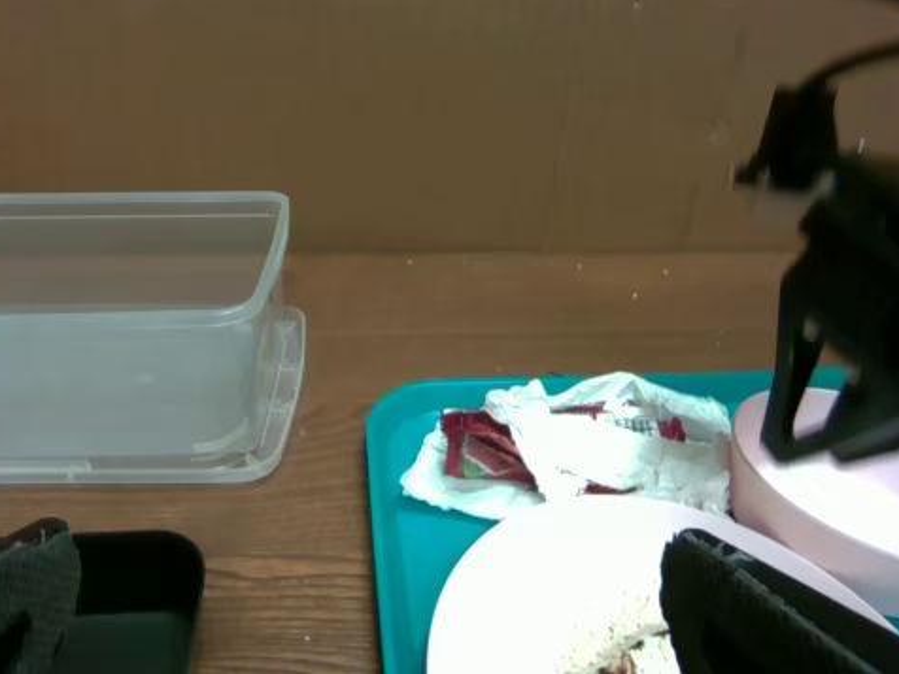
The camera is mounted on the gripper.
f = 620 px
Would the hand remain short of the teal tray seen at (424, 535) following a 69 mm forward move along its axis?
Yes.
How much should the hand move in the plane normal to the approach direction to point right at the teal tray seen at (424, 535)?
It's 2.5 cm to the right and 14.9 cm down in the gripper's frame.
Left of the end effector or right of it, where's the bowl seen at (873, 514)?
Right, as far as I can tell.
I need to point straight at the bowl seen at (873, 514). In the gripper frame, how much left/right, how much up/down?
To center the bowl seen at (873, 514) on the tool axis, the gripper moves 25.4 cm to the right and 14.5 cm down.
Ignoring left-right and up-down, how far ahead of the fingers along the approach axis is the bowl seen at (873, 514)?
16.7 cm in the pointing direction.
